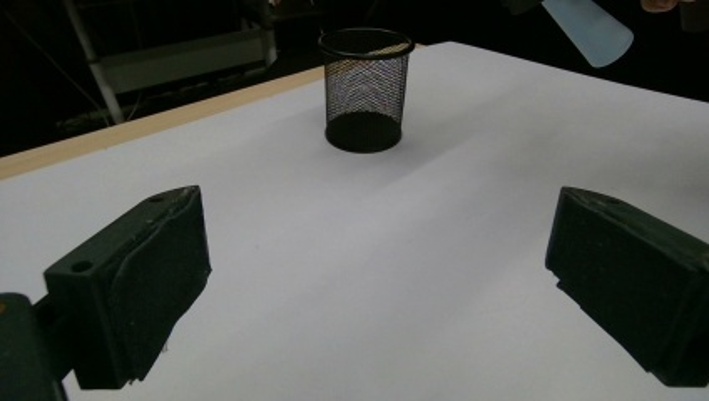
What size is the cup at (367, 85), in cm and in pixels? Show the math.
True size: about 12.8 cm
Endpoints: (367, 29), (367, 152)
Apparent size = 152 - 29 = 123 px
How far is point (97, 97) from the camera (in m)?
1.687
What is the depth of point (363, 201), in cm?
31.1
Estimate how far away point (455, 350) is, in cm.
20.6
